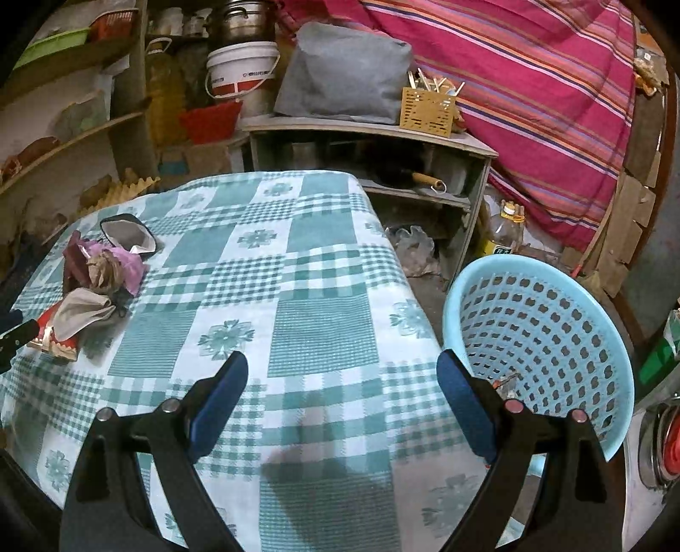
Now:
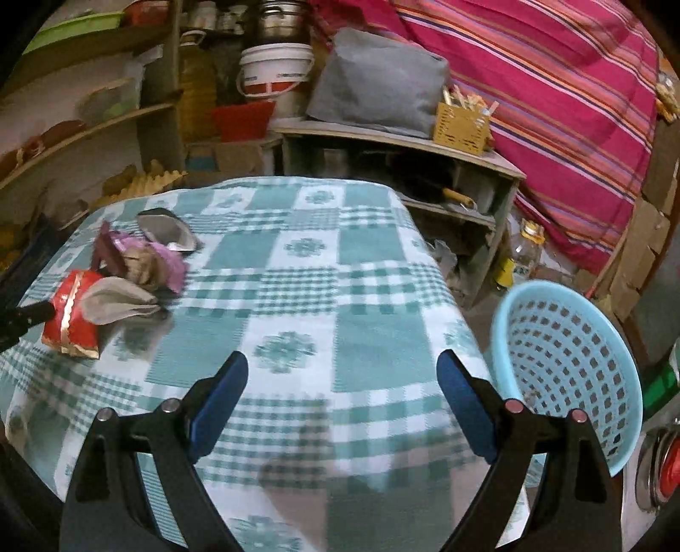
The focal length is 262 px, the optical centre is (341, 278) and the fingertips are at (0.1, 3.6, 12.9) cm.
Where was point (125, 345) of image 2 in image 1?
[93, 344]
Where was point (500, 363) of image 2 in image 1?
[449, 339]
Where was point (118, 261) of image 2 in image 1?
[84, 269]
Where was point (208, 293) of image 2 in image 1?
[164, 289]
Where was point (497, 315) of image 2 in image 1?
[450, 291]
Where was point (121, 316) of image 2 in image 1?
[85, 323]
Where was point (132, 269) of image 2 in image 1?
[91, 275]
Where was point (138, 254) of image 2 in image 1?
[95, 260]
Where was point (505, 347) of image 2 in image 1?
[457, 322]
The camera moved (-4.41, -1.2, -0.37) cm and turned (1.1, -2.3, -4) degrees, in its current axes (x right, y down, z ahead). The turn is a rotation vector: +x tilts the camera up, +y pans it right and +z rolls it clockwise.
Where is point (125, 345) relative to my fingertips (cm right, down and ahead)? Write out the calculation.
Same point in image 1: (93, 344)
Lens distortion: too large to triangulate
Estimated depth: about 18.6 cm
Right of the camera: about -21.2 cm
Down from the camera: about 6.6 cm
Offset = (right, down, depth) - fingertips = (-21.2, 6.6, 18.6) - (0.1, 3.6, 12.9) = (-21.3, 3.0, 5.7) cm
Between the fingers? no
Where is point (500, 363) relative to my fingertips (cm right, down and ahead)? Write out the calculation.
Same point in image 1: (449, 339)
Lens distortion: too large to triangulate
Estimated depth: about 17.1 cm
Right of the camera: about 12.5 cm
Down from the camera: about 6.7 cm
Offset = (right, down, depth) - fingertips = (12.5, 6.7, 17.1) - (0.1, 3.6, 12.9) = (12.4, 3.1, 4.2) cm
Between the fingers? no
